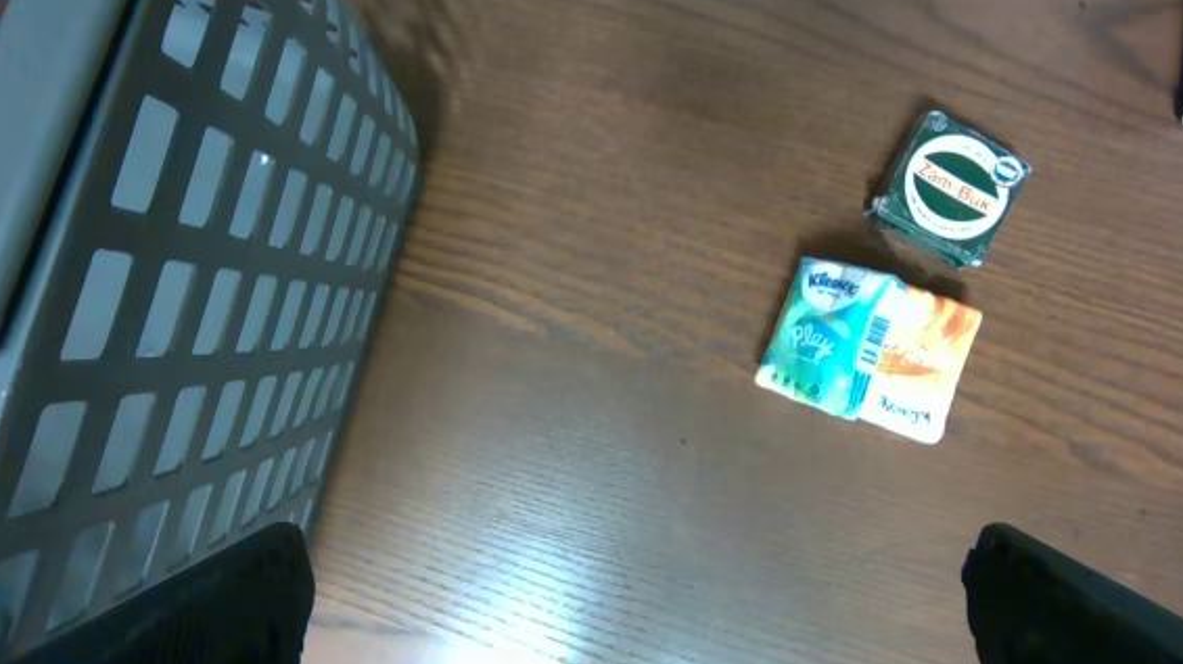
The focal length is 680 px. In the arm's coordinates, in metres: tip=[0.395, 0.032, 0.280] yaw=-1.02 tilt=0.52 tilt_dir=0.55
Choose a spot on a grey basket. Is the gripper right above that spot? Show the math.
Grey basket: at (189, 259)
Going straight down, the gripper lands at: (631, 418)
Error right in the image ≈ -0.122 m
Error up in the image ≈ 0.056 m
Image right, in the arm's axes = (cos(yaw), sin(yaw)) = (cos(-1.02), sin(-1.02)) = (0.523, -0.852)
Image up, in the arm's axes = (-sin(yaw), cos(yaw)) = (0.852, 0.523)
Move = error right × image right + error up × image up = -0.122 × (0.523, -0.852) + 0.056 × (0.852, 0.523) = (-0.016, 0.133) m
Goal = tip + move = (0.395, 0.032) + (-0.016, 0.133) = (0.379, 0.165) m
Distance to move = √((-0.016)² + 0.133²) = 0.134 m
Lined up (within 0.02 m)? 0.134 ≥ 0.02, so no
